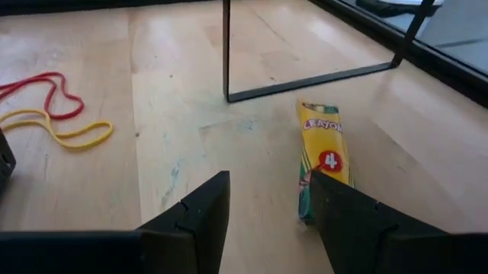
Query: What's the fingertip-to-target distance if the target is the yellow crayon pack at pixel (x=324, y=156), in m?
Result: That's about 0.054 metres.
